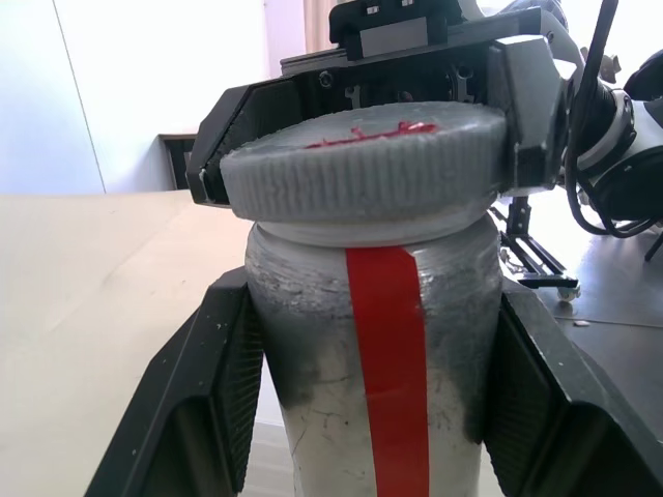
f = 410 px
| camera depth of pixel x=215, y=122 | 8.3 cm. |
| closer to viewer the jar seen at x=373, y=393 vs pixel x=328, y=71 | The jar seen at x=373, y=393. |
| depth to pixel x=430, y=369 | 6.5 cm. |
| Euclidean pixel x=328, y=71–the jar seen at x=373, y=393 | 9.5 cm. |
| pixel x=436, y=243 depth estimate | 6.1 cm. |
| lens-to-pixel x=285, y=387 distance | 7.8 cm. |
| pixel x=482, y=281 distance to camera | 6.4 cm. |
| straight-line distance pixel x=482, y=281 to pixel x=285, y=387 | 4.1 cm. |
